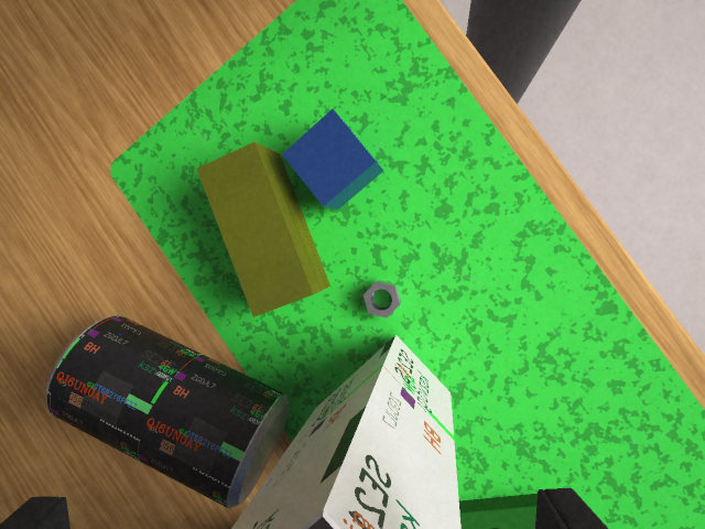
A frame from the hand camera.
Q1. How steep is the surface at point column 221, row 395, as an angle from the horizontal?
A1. 60°.

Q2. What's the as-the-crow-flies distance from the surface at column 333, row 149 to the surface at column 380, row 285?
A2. 8.2 centimetres.

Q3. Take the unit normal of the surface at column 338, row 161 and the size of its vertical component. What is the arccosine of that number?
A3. 0°.

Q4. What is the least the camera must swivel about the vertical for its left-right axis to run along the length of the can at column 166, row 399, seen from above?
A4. 22°.

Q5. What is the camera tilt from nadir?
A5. 11°.

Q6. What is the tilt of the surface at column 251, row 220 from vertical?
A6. 90°.

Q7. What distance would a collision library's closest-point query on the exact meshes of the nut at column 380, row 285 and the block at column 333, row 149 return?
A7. 4.9 centimetres.

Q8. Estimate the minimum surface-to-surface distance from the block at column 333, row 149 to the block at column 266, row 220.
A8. 1.0 centimetres.

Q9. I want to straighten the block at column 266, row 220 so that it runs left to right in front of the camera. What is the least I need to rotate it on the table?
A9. 69°.

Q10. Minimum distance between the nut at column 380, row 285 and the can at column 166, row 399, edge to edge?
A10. 6.8 centimetres.

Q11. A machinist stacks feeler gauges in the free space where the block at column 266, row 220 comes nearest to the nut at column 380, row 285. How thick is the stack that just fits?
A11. 2.2 centimetres.

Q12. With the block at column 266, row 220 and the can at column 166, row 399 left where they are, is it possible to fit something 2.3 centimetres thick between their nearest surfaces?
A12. Yes.

